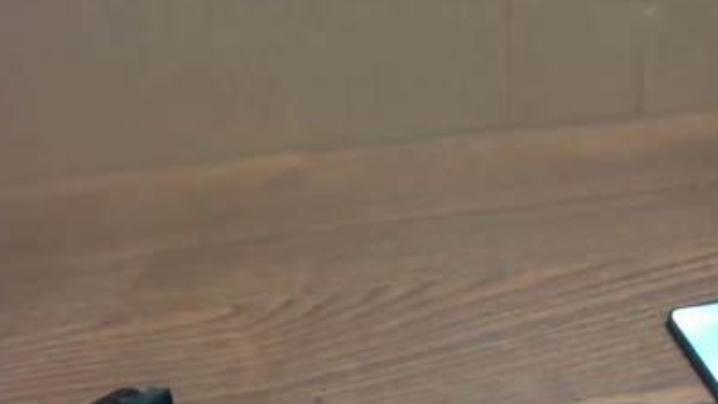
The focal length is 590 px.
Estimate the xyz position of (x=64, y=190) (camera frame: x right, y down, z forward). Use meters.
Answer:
(-0.288, -0.011, 0.625)

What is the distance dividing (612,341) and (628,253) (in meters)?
0.10

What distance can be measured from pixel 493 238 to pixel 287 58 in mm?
289

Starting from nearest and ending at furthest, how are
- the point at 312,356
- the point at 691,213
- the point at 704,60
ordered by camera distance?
the point at 312,356
the point at 691,213
the point at 704,60

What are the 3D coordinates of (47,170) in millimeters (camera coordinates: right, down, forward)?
(-318, -32, 658)

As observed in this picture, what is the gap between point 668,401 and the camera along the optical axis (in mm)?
284

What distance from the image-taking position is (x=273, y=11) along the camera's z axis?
58.1cm

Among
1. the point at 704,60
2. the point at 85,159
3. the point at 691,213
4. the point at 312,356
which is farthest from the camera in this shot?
the point at 85,159

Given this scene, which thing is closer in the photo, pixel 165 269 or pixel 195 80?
pixel 165 269

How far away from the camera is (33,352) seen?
0.40 m

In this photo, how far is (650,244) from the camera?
405 mm

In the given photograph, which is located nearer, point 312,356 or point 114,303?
point 312,356

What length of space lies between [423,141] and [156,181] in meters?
0.27

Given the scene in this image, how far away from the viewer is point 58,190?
2.057 feet

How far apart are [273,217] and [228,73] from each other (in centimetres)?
17.6

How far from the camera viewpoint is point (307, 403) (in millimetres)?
326

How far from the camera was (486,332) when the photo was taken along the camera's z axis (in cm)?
35.2

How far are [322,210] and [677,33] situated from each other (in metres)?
0.41

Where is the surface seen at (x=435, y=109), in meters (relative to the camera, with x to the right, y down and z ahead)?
(0.082, -0.098, 0.616)

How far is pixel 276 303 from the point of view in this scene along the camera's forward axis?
41.0cm

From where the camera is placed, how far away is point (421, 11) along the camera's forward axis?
576mm

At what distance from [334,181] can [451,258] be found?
17.6 centimetres

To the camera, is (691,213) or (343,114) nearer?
(691,213)
